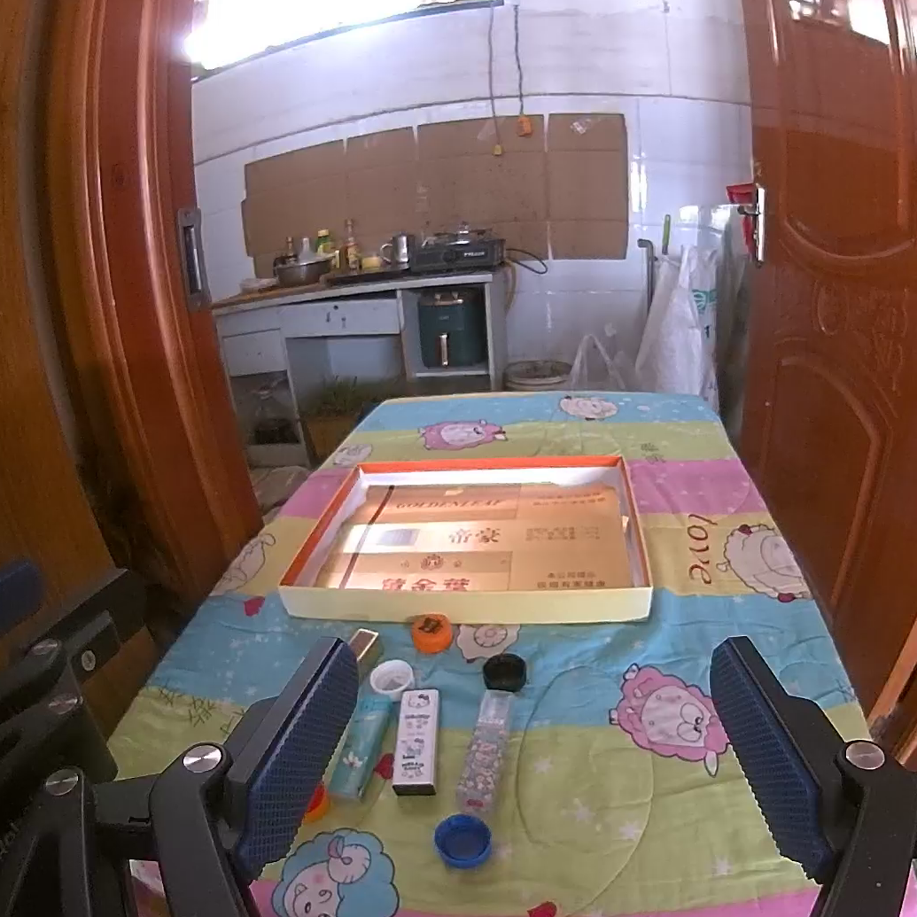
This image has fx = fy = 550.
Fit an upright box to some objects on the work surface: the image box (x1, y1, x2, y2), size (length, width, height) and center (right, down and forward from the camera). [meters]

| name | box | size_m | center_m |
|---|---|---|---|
| clear plastic tube | [455, 690, 514, 816] | [0.081, 0.021, 0.018] | [0.015, 0.173, 0.292] |

